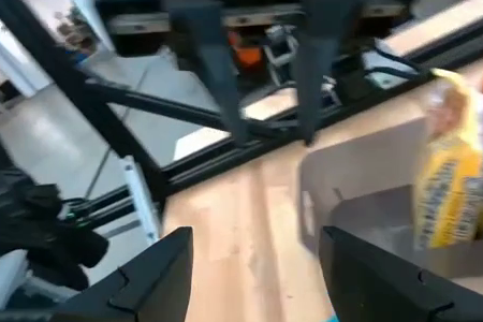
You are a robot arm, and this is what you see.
which way to nudge the arm for the snack bag seen at 452,174, left or right
Tell me briefly.
Right, judging by the image.
How far forward is the snack bag seen at 452,174, measured from the fingertips along where the gripper points? Tell me briefly.
133 millimeters forward.
